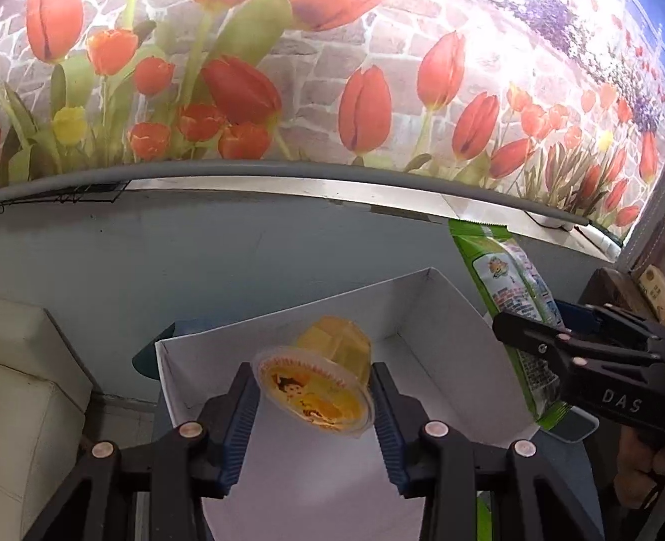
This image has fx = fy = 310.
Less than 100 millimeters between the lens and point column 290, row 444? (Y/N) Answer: N
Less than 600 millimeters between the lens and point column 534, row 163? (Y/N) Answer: Y
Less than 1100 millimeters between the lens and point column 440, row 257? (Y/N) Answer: Y
